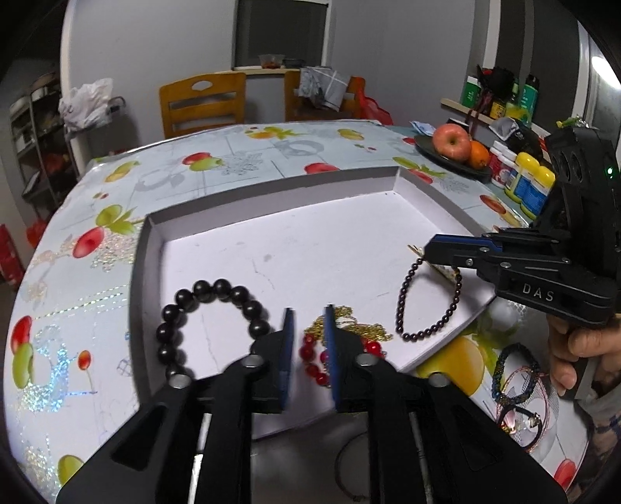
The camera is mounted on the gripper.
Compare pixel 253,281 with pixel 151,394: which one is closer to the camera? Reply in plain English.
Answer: Of pixel 253,281 and pixel 151,394, the one in front from the camera's view is pixel 151,394.
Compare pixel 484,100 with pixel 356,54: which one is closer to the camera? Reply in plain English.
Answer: Of pixel 484,100 and pixel 356,54, the one in front from the camera's view is pixel 484,100.
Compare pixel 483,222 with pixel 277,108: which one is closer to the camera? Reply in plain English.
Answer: Of pixel 483,222 and pixel 277,108, the one in front from the camera's view is pixel 483,222.
